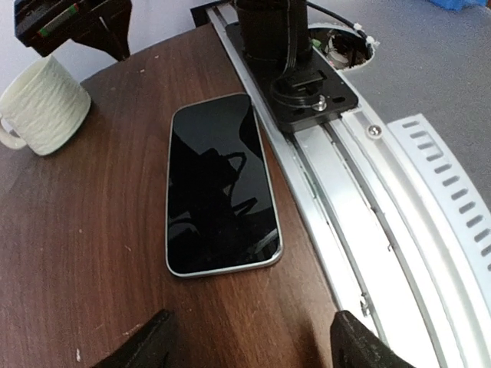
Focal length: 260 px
Question: To push the white ribbed mug at (42, 104) off the nearer of the photo's left and right edges, which side of it do I poke, left or right?
Answer: Right.

Question: If this photo were flipped left to right, would the white ribbed mug at (42, 104) appear to the right or left of the phone at (221, 184)?
Answer: Right.

